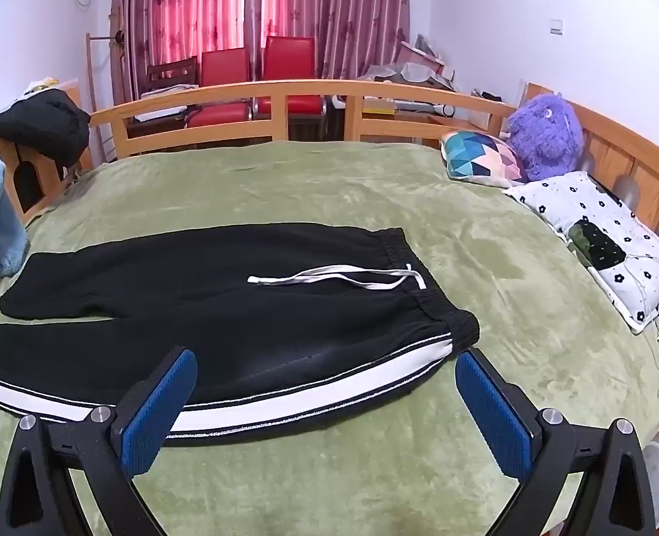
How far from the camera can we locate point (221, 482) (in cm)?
26.6

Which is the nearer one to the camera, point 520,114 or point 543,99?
point 543,99

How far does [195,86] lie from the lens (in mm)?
1721

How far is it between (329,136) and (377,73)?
60.4cm

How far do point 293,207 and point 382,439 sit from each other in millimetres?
558

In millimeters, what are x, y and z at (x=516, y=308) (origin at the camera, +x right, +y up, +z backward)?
(348, -76, -488)

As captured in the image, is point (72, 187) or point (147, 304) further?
point (72, 187)

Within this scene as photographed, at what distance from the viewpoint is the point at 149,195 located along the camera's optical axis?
2.546 ft

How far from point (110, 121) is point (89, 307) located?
34.34 inches

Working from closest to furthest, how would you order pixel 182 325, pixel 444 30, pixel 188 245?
pixel 182 325 → pixel 188 245 → pixel 444 30

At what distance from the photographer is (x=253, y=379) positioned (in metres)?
0.343

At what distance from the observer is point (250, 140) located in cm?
105.7

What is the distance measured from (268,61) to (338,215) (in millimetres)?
1732

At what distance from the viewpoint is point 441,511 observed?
0.800 ft

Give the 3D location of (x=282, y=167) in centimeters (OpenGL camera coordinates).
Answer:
(-14.6, 31.0, -90.2)

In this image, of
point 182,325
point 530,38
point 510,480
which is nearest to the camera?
point 510,480

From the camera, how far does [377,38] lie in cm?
189.0

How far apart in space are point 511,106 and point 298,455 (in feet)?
4.740

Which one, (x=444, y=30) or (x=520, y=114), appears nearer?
(x=520, y=114)

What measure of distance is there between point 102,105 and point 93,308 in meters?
2.431

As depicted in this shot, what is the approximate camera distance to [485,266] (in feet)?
1.906

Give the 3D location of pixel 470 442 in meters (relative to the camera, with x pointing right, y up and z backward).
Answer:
(0.178, -0.219, -0.308)

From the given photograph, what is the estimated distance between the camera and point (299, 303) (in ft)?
1.470
